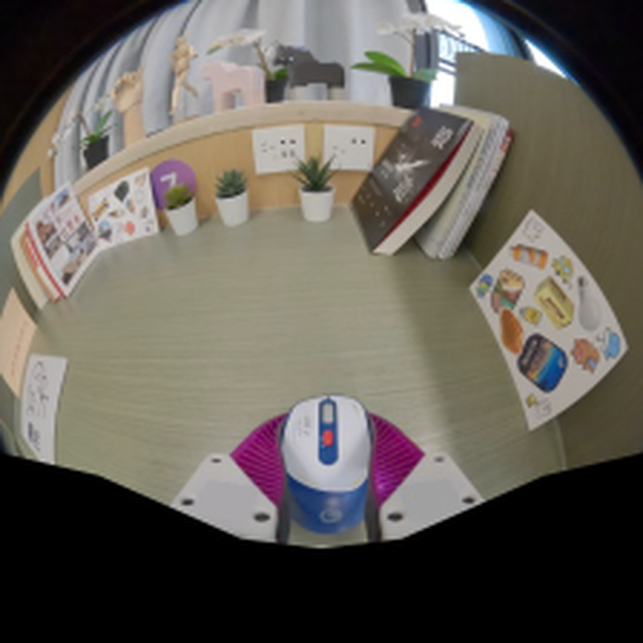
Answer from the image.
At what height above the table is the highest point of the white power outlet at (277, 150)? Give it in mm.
Its top is 152 mm up.
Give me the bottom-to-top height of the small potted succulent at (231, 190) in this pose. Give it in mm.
It stands 94 mm high.
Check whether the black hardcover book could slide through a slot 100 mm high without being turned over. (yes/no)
no
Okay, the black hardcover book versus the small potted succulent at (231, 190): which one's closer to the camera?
The black hardcover book, by the look of it.
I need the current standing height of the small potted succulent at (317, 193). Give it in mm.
I'd say 94 mm.
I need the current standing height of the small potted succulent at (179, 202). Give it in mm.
Its top is 87 mm up.
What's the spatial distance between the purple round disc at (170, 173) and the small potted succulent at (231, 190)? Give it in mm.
It's about 145 mm.
